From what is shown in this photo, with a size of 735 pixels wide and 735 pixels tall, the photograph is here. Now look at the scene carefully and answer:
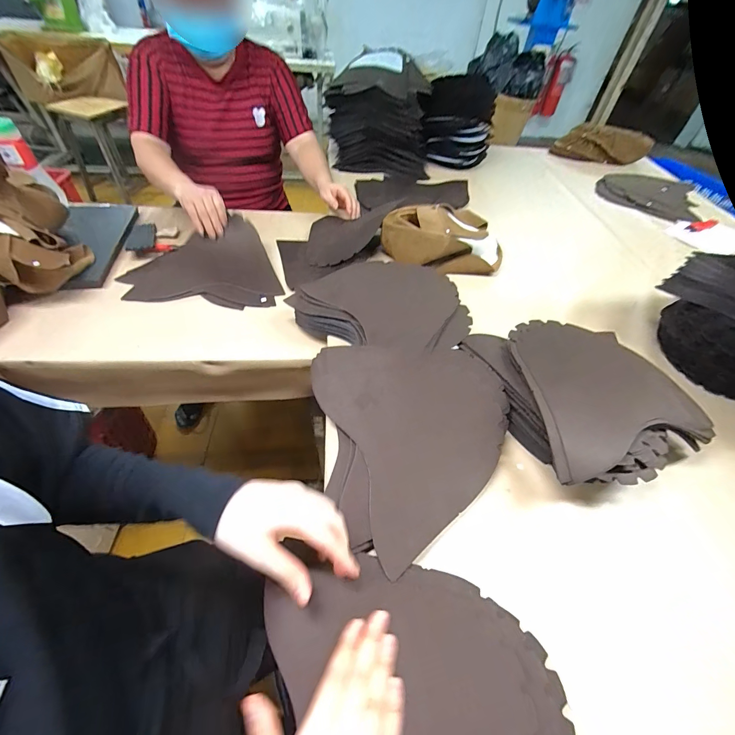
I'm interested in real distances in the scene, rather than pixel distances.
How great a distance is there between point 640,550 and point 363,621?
32.8 cm

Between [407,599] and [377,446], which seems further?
[377,446]

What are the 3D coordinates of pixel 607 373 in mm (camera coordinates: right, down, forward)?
(316, 8, 443)

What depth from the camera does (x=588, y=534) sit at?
391 mm

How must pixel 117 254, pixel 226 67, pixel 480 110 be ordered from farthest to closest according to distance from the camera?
pixel 480 110, pixel 226 67, pixel 117 254

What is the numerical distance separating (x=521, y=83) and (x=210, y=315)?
6.768 ft

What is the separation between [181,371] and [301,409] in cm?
76.6

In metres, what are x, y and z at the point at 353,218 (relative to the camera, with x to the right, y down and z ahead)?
(-0.032, -0.347, 0.790)

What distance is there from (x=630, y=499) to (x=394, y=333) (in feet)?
1.204

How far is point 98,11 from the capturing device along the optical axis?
5.504 feet

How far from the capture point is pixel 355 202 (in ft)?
2.606

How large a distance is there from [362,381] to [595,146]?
122.4cm

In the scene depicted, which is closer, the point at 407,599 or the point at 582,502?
the point at 407,599

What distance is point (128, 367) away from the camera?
54.7 centimetres

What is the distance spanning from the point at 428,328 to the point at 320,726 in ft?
1.434

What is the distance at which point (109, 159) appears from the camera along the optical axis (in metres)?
1.957

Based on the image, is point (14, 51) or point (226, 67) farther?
point (14, 51)

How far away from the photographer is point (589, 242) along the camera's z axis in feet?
2.790

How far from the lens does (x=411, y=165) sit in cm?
98.9

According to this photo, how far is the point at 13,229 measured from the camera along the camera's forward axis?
1.808 ft

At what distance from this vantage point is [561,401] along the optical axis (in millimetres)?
408

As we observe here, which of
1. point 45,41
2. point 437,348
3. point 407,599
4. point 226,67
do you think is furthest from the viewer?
point 45,41

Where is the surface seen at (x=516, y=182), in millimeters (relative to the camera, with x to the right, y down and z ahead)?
(430, -534, 977)
